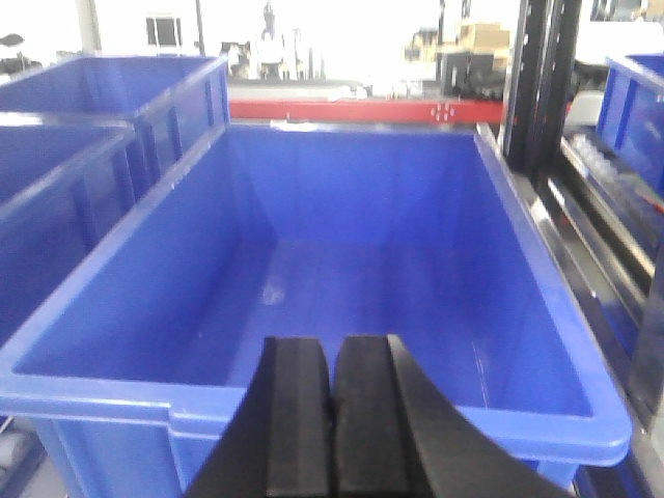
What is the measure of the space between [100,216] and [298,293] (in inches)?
10.19

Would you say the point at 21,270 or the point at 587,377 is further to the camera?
the point at 21,270

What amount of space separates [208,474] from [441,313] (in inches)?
21.58

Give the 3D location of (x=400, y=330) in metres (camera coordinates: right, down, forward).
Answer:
(0.078, 0.110, 0.572)

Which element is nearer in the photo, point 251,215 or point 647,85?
point 251,215

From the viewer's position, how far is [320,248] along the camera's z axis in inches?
28.60

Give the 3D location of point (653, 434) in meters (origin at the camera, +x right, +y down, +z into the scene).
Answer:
(0.270, 0.170, 0.435)

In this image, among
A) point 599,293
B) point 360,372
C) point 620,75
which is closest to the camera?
point 360,372

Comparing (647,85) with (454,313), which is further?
(647,85)

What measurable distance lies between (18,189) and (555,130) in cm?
91.3

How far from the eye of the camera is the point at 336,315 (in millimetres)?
595

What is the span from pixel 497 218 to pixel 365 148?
23.4cm

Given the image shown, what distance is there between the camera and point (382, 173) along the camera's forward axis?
689 millimetres

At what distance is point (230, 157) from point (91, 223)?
0.626 ft

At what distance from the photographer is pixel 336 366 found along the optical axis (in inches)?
4.03

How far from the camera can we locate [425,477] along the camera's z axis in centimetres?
6.9

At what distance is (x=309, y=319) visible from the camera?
0.59 metres

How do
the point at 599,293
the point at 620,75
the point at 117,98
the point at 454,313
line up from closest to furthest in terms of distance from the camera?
1. the point at 454,313
2. the point at 599,293
3. the point at 620,75
4. the point at 117,98

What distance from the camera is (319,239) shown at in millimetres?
740

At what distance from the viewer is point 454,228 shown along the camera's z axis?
70.6cm

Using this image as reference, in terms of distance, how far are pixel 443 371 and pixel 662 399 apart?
18.3cm

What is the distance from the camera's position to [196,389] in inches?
11.48

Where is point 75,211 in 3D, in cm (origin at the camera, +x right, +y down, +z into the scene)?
(-28.5, -2.3, 57.8)
